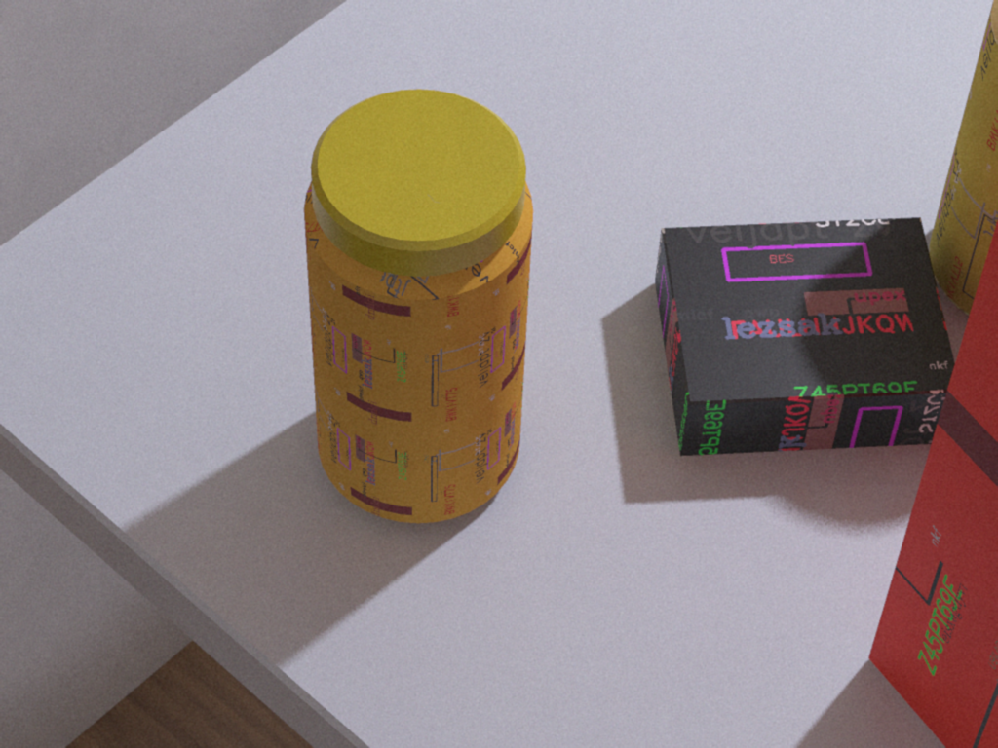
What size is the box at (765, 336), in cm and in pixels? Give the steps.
Real size ≈ 9.2 cm
Endpoints: (663, 342), (947, 328)
Size in the image = √((947 - 663)² + (342 - 328)²) = 284 px
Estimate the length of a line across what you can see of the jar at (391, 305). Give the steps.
Real size ≈ 6.4 cm
Endpoints: (309, 305), (527, 305)
Size in the image = 527 - 309 = 218 px
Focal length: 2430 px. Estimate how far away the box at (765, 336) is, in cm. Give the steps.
Depth = focal length · real size / size in the image = 2430 · 9.2 / 284 = 78.7 cm
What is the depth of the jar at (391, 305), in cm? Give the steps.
Depth = focal length · real size / size in the image = 2430 · 6.4 / 218 = 71.3 cm
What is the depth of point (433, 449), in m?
0.733
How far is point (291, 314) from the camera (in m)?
0.821
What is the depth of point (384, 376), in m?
0.705
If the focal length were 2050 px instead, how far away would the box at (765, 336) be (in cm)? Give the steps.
Depth = focal length · real size / size in the image = 2050 · 9.2 / 284 = 66.4 cm
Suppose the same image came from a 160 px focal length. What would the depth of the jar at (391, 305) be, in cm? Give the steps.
Depth = focal length · real size / size in the image = 160 · 6.4 / 218 = 4.7 cm
